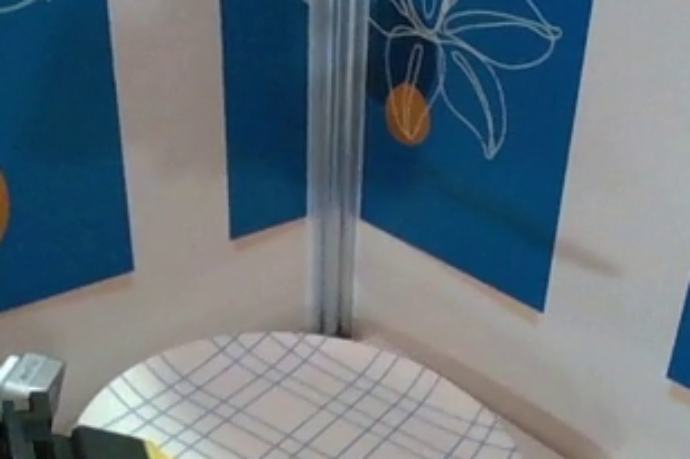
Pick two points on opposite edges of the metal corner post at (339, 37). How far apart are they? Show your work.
Actual size ≈ 5.4 cm
Edge pixels: (310, 36), (366, 38)
Size in pixels = sqrt((366 - 310)^2 + (38 - 36)^2) = 56 px
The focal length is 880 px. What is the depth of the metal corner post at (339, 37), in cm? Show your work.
Distance from the camera = focal length * actual size / size in pixels = 880 * 5.4 / 56 = 84.9 cm
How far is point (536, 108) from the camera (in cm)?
72.6
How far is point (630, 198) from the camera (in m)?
0.679
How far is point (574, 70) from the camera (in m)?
0.686
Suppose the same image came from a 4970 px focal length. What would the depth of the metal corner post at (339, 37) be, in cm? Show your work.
Distance from the camera = focal length * actual size / size in pixels = 4970 * 5.4 / 56 = 479.2 cm
